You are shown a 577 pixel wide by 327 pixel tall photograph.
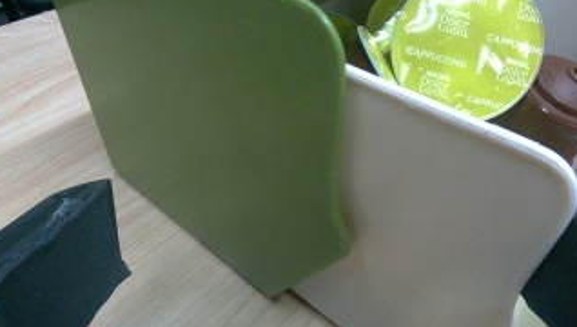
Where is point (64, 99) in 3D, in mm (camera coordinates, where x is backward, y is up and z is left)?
(-270, 45, 156)

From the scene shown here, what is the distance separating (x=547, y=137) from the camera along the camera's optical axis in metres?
0.162

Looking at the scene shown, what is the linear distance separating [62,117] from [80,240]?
21.8 cm

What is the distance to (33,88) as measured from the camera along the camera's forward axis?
0.911ft

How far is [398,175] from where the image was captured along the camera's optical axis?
82mm

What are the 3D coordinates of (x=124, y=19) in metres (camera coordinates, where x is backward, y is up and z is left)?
(-0.132, 0.048, 0.055)

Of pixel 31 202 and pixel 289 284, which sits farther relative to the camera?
pixel 31 202

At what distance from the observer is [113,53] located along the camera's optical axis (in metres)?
0.149

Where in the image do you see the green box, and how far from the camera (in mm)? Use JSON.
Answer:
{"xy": [198, 120], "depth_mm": 131}

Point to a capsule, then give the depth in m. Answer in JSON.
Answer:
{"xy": [470, 42], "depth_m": 0.140}

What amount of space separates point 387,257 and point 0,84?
1.005ft

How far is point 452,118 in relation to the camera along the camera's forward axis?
68 mm

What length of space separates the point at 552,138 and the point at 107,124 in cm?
19.5

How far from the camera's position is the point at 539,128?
0.162m

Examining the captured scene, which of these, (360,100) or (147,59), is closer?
(360,100)

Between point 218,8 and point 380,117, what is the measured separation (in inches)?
1.99

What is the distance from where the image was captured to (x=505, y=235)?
73mm

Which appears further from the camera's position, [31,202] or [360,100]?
[31,202]

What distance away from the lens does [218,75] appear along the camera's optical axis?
11.2cm
